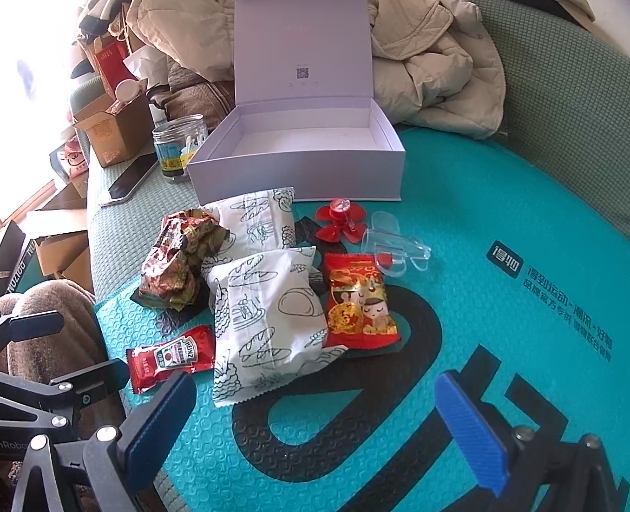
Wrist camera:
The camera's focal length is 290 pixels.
<question>For my depth test, please say which of point <516, 270> and point <308, 252> is the farther object. Tell me briefly.</question>
<answer>Point <516, 270> is further away.</answer>
<question>What is the distance between the camera and point <142, 447>? Tell me briefly.</question>
<answer>5.7 cm or so.</answer>
<question>Estimate the distance that separates point <346, 485> and point <516, 270>. Tell me briefly.</question>
<answer>Straight line: 24.3 cm.</answer>
<question>What's the distance to point <230, 273> from the camera position? Tell me briefly.</question>
<answer>Maybe 17.3 cm.</answer>
